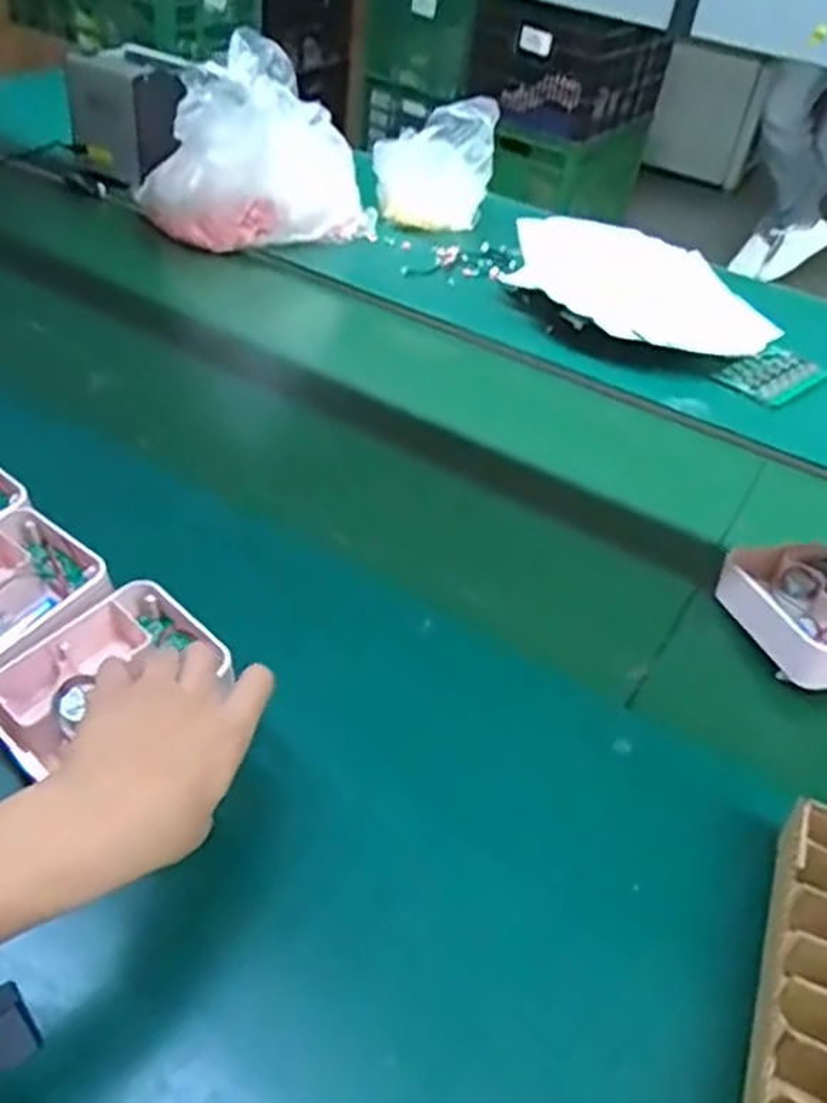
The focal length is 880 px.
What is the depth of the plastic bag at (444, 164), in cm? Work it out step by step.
Edge pixels: (459, 100), (459, 232)
Actual size: about 17.9 cm
Size in pixels = 232 - 100 = 132 px
Distance from the camera = focal length * actual size / size in pixels = 880 * 17.9 / 132 = 119.3 cm
